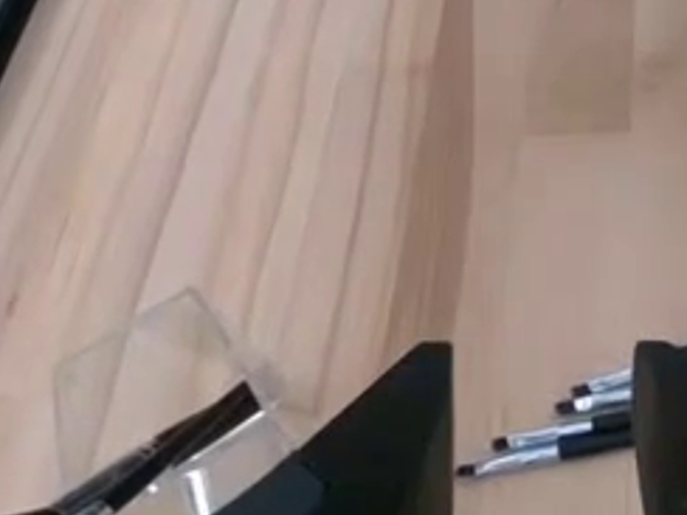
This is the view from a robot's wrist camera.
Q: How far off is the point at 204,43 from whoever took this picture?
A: 19.0 in
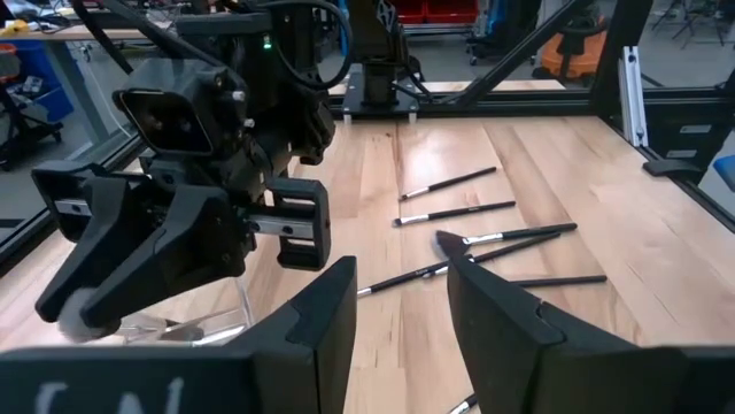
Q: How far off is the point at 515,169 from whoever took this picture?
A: 19.1 in
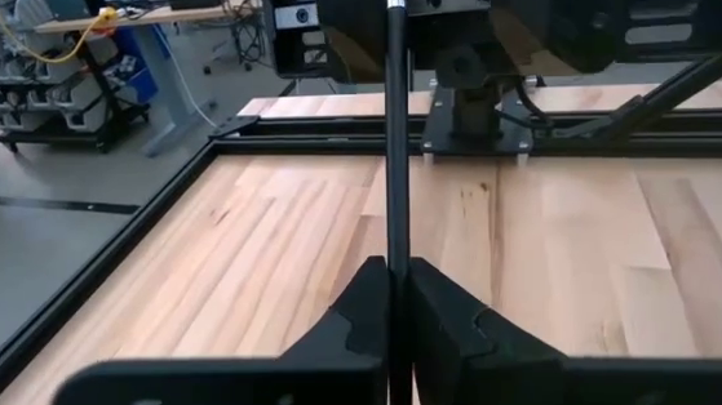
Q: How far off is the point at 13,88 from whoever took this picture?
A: 102.3 in
